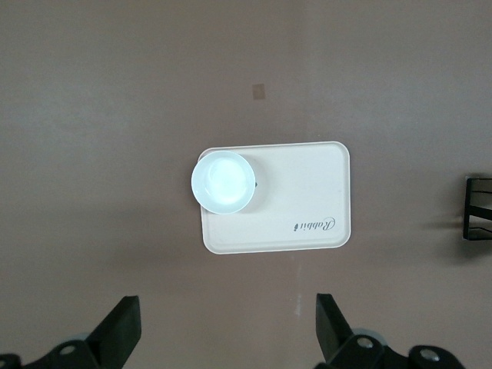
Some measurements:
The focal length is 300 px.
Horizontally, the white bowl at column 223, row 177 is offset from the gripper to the left.
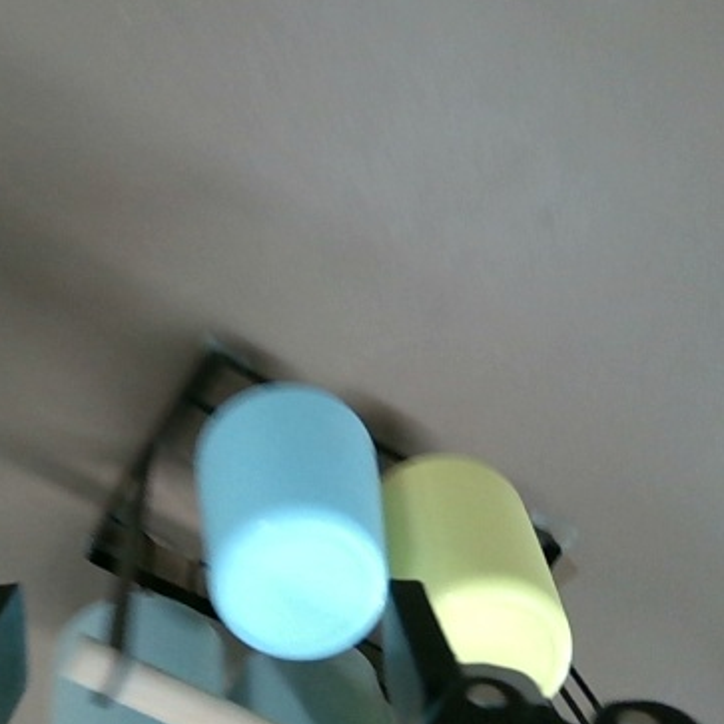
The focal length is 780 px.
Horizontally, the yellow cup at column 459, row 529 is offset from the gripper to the right.
